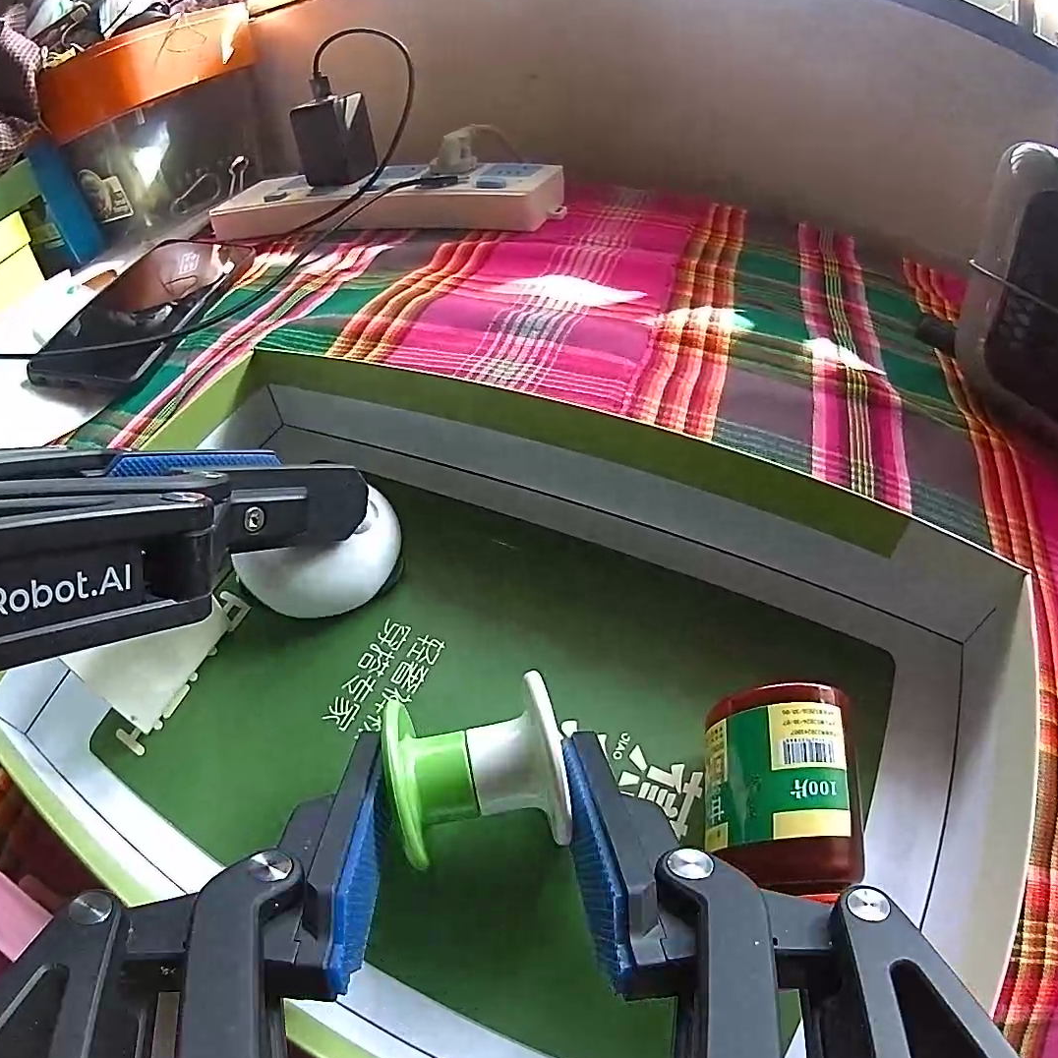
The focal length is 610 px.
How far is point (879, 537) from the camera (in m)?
0.121
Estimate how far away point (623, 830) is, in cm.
8.3
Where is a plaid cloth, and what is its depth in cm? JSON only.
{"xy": [674, 314], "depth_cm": 23.6}
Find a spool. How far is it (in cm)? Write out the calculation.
Location: (504, 766)
Edge pixels: (388, 785), (561, 756)
Span in pixels = √((561 − 388)² + (785 − 756)²) = 175 px
Real span ≈ 3.0 cm
Distance = focal length × real span / span in pixels = 610 × 3.0 / 175 = 10.5 cm
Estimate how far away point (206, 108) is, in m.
0.394
